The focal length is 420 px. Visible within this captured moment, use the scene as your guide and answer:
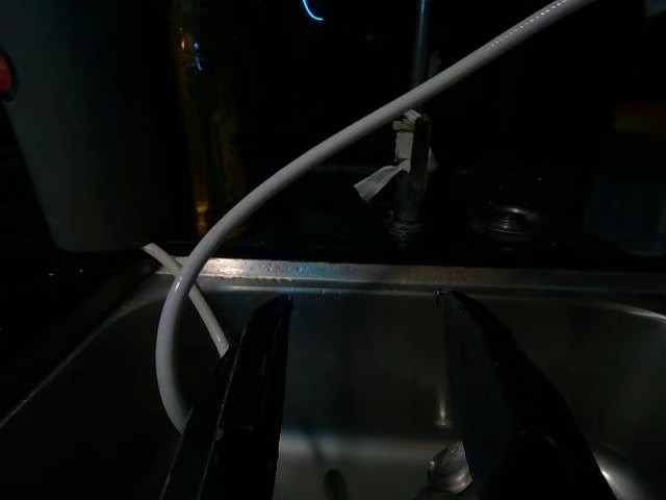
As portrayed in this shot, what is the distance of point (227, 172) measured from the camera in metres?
0.40

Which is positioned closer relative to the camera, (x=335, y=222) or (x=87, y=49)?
(x=87, y=49)

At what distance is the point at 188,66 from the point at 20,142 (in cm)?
15.9

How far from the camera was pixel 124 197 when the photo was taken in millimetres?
378

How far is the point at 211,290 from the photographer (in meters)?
0.39

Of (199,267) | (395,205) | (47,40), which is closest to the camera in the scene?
(199,267)

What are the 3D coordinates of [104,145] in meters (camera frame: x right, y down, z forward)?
(-0.194, -0.081, 0.354)

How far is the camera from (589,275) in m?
0.38

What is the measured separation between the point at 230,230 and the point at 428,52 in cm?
23.3

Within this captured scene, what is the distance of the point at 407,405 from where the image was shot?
16.72 inches

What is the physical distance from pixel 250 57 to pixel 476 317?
0.39 meters

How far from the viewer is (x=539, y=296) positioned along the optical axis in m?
0.37

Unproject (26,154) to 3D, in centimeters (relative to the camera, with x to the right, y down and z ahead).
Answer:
(-26.5, -7.4, 36.1)

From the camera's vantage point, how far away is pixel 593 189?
1.351ft

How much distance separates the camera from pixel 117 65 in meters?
0.34

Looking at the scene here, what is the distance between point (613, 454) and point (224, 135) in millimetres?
466

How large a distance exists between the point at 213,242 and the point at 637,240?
377 millimetres

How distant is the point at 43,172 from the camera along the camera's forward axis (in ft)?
1.18

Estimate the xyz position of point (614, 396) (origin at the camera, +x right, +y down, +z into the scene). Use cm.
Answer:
(25.5, 14.1, 37.7)

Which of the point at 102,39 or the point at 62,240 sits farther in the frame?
the point at 62,240

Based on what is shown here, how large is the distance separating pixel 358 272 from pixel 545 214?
20.6 centimetres

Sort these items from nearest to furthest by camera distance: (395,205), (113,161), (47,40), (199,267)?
1. (199,267)
2. (47,40)
3. (113,161)
4. (395,205)

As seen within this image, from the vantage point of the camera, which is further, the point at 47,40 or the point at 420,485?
the point at 420,485
